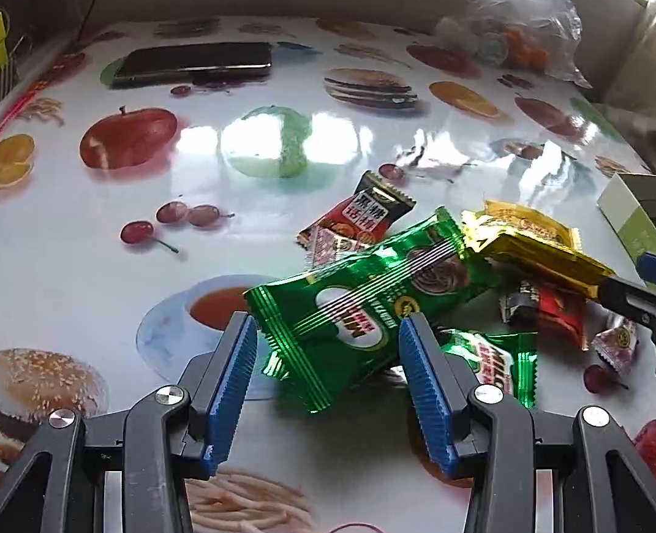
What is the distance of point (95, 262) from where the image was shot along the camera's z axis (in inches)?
7.27

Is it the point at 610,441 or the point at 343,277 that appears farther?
the point at 343,277

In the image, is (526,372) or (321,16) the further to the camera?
(321,16)

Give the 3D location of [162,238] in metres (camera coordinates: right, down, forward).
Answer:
(-0.095, -0.014, 0.201)

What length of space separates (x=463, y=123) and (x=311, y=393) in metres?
0.287

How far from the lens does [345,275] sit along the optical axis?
6.25 inches

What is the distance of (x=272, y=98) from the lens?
30.0 centimetres

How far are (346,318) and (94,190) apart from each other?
0.624 feet

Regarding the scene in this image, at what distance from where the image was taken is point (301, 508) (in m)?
0.132

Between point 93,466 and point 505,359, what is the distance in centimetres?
17.1

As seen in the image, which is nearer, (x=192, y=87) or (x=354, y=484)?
(x=354, y=484)

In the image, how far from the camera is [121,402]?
14.5 centimetres

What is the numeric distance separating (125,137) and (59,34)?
1.210 feet

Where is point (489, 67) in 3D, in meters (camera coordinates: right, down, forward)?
(0.223, -0.265, 0.427)

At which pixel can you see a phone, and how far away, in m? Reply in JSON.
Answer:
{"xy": [193, 63], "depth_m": 0.317}

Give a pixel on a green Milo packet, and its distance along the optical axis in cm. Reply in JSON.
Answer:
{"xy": [364, 301], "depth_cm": 15.6}

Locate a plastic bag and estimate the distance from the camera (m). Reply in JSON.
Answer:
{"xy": [530, 7], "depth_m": 0.356}

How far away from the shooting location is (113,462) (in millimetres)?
67

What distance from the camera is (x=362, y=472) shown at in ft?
0.473

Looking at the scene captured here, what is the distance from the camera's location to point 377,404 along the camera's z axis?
163 millimetres
